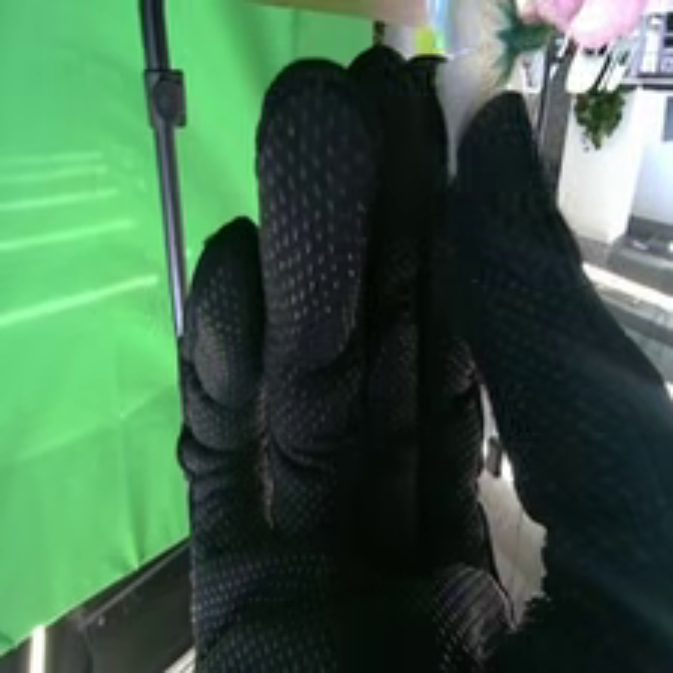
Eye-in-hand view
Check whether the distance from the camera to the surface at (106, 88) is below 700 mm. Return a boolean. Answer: False
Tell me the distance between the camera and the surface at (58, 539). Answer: ~1046 mm.
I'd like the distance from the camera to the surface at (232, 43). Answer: ~1046 mm.
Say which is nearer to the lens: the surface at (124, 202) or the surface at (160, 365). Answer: The surface at (124, 202).
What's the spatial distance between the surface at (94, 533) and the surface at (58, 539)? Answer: ~91 mm.
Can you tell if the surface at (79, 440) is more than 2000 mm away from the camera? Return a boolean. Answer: False
